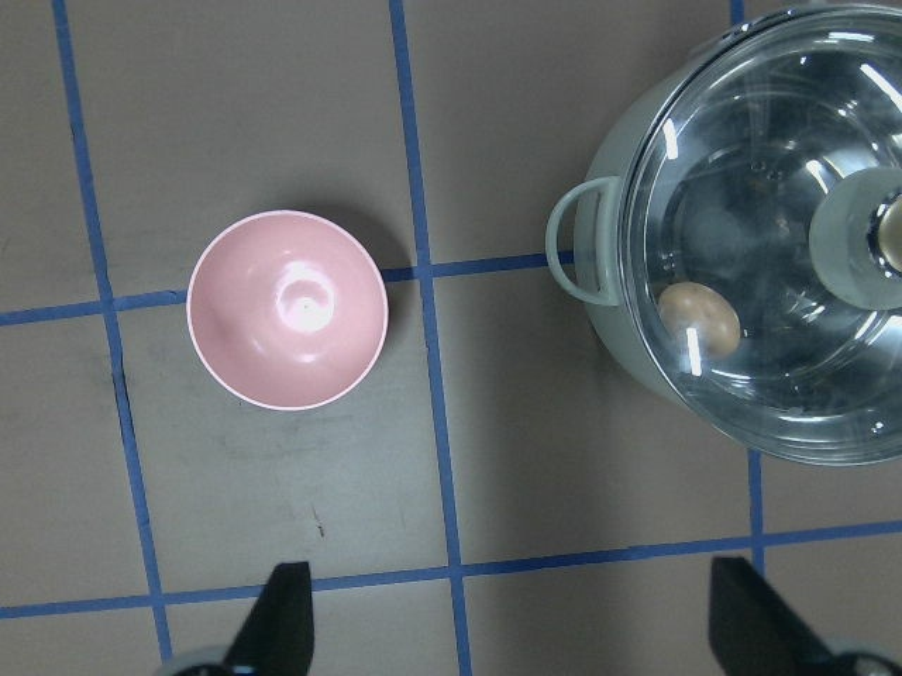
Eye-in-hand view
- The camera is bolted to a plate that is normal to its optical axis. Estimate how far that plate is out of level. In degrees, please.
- 7 degrees
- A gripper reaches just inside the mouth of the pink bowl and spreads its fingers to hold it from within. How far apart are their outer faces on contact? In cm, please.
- 12.7 cm
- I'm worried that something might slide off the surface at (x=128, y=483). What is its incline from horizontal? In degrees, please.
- 0 degrees
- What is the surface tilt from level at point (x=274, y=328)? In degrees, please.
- 11 degrees
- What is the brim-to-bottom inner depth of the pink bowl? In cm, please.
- 5.1 cm
